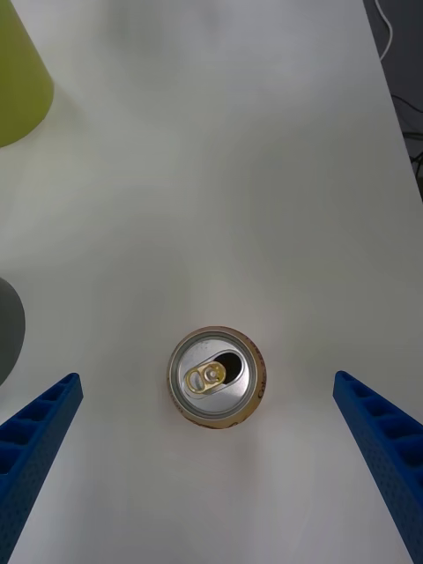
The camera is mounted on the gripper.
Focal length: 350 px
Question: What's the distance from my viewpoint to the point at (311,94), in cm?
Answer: The range from the camera to the point at (311,94) is 43 centimetres.

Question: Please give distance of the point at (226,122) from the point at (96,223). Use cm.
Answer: The distance of the point at (226,122) from the point at (96,223) is about 20 centimetres.

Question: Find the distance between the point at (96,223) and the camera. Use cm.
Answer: Seen from the camera, the point at (96,223) lies at a depth of 40 centimetres.

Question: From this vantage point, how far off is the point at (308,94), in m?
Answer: Along the camera's viewing axis, the point at (308,94) is 0.43 metres out.

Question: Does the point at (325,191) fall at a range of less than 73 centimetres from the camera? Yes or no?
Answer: Yes

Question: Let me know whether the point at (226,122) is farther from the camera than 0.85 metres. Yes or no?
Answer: No

